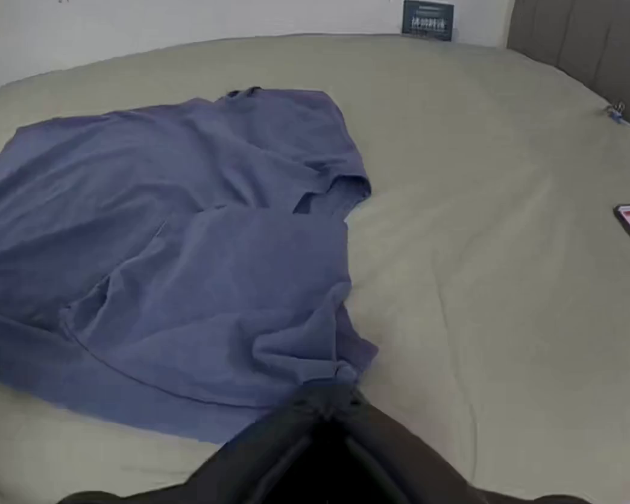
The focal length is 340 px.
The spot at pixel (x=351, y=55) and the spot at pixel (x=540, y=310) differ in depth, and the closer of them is the spot at pixel (x=540, y=310).
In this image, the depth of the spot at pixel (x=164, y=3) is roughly 85.7 centimeters.
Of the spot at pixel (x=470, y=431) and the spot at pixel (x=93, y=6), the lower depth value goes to the spot at pixel (x=470, y=431).
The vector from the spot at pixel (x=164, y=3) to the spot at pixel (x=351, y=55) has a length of 69.8 centimeters.
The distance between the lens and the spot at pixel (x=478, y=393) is 19.8 centimeters.
